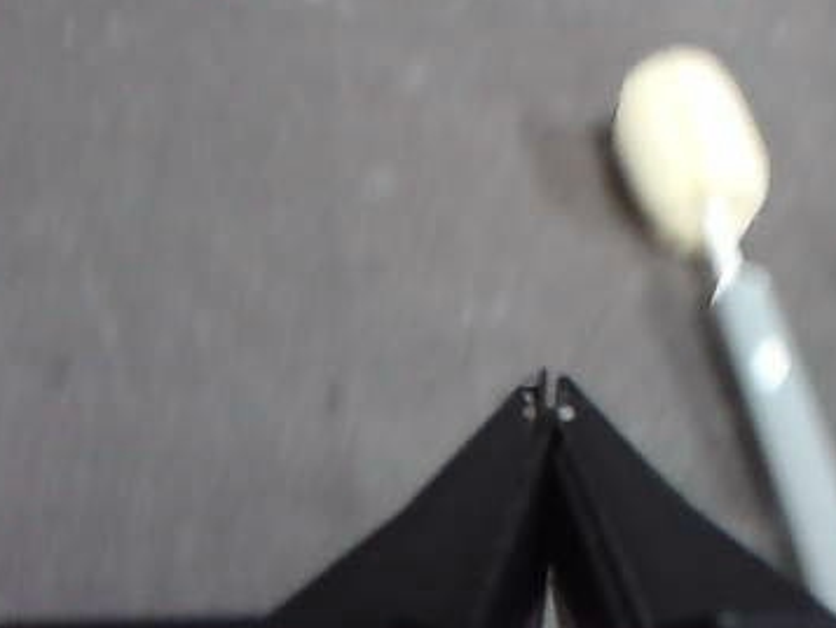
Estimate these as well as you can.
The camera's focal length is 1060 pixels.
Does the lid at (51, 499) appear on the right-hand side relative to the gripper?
I'd need a view that shows the lid, and this one doesn't.
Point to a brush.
(741, 315)
